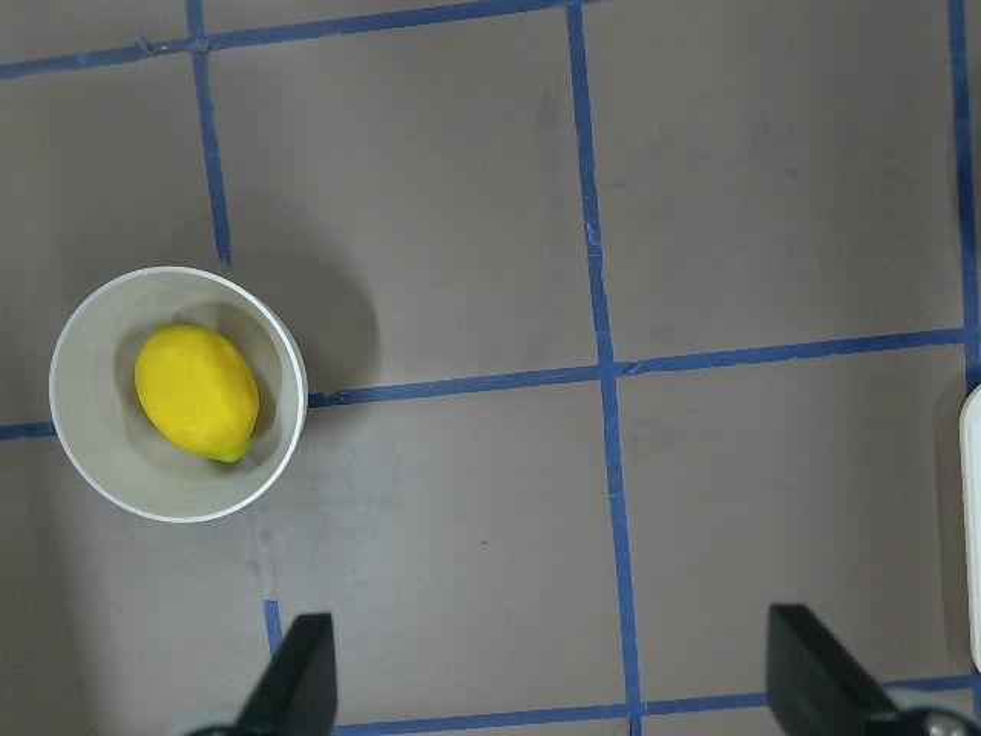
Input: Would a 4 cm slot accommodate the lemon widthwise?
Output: No.
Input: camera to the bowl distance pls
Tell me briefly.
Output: The bowl sits about 43.1 cm away.
